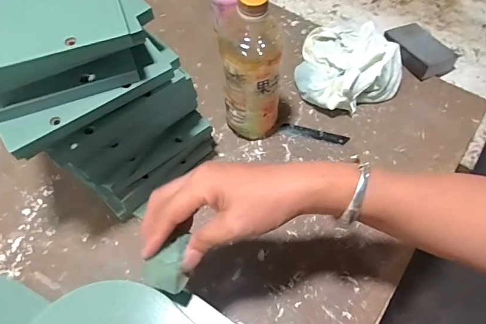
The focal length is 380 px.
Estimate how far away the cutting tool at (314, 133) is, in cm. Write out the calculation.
Opposite edges: (279, 126), (347, 141)
Real span across the line of sight ≈ 10.0 cm
Span in pixels = √((347 - 279)² + (141 - 126)²) = 70 px
Distance = focal length × real span / span in pixels = 380 × 10.0 / 70 = 54.3 cm
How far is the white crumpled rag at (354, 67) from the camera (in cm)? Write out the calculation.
Opposite edges: (295, 67), (402, 67)
Real span across the line of sight ≈ 16.0 cm
Span in pixels = 402 - 295 = 107 px
Distance = focal length × real span / span in pixels = 380 × 16.0 / 107 = 56.8 cm
